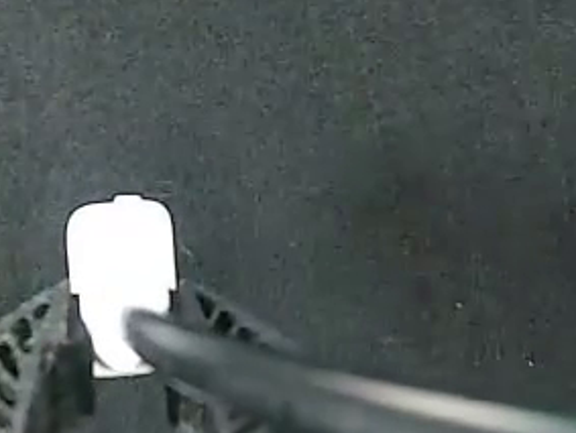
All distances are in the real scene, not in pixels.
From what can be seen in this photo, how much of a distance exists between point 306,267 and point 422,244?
27mm

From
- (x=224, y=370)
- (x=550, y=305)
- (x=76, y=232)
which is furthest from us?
(x=550, y=305)

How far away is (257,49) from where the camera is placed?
0.753 ft

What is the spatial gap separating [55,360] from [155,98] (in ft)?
0.40

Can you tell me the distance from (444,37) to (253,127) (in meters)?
0.05

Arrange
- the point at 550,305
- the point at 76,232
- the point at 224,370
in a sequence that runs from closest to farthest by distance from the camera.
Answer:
the point at 224,370 → the point at 76,232 → the point at 550,305

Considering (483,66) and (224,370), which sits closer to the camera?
(224,370)

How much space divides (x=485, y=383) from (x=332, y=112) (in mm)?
71

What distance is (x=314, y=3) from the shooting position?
0.23 metres

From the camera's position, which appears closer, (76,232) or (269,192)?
(76,232)

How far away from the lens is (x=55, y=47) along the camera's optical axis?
23.0cm

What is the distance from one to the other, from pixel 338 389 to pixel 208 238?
0.13 meters

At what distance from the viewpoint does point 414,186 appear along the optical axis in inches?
8.64

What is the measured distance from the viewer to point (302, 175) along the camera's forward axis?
220 mm

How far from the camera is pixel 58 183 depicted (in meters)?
0.22

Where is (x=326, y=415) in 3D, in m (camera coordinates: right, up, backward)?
(0.004, -0.020, -0.092)

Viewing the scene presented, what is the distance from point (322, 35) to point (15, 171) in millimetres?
83

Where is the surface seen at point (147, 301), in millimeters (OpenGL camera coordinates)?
(-20, -12, -129)

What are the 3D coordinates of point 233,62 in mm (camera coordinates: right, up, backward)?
(-14, 39, -229)

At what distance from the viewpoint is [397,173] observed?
0.22m

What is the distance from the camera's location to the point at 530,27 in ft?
0.76

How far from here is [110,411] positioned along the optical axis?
205 mm

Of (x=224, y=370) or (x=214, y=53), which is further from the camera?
(x=214, y=53)
